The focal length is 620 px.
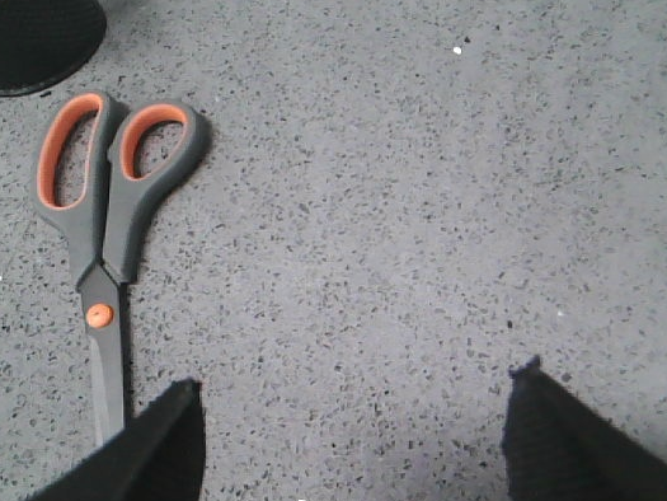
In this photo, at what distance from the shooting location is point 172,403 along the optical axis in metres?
0.10

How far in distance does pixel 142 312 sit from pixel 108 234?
0.122 ft

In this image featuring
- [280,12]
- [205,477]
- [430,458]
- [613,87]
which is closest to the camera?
[205,477]

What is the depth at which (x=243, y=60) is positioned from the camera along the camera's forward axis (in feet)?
1.06

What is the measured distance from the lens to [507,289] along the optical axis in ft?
0.79

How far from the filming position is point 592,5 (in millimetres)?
310

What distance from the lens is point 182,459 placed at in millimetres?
99

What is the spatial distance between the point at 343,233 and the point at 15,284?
0.14m

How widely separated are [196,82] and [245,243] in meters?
0.10

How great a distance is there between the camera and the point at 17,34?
1.054 feet

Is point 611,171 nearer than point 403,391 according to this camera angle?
No

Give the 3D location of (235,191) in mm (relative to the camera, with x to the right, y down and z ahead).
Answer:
(-44, -27, 283)

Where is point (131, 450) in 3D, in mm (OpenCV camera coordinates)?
(-28, 28, 88)

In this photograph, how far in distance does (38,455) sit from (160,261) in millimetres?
86

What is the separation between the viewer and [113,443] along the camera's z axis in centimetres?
9.1

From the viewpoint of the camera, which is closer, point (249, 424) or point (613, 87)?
point (249, 424)

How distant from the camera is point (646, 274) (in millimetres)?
235

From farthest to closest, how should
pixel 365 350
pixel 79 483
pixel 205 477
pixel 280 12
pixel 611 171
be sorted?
pixel 280 12, pixel 611 171, pixel 365 350, pixel 205 477, pixel 79 483

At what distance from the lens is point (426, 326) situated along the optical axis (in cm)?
23.7

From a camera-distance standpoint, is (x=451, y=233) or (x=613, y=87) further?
(x=613, y=87)

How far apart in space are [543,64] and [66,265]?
0.24 metres

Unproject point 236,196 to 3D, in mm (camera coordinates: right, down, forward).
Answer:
(-43, -24, 281)

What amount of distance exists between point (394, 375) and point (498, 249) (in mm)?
67
